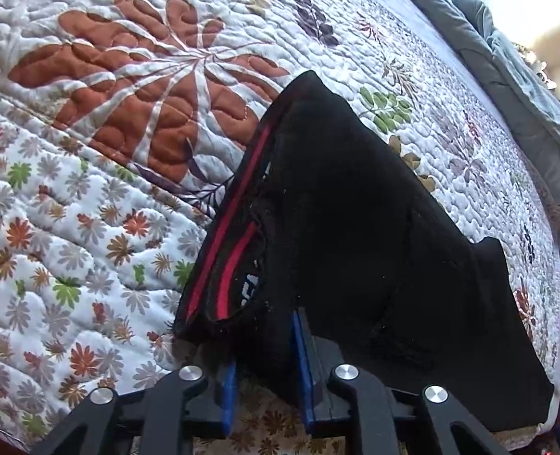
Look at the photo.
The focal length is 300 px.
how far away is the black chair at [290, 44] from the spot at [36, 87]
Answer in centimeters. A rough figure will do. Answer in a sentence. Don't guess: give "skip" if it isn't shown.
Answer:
skip
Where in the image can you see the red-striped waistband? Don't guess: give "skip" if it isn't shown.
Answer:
[231, 245]
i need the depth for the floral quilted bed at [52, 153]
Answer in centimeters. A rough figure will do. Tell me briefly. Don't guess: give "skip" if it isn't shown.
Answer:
Close to 11 cm.
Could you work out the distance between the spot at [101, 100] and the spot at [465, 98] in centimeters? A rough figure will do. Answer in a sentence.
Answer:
It's about 70 cm.
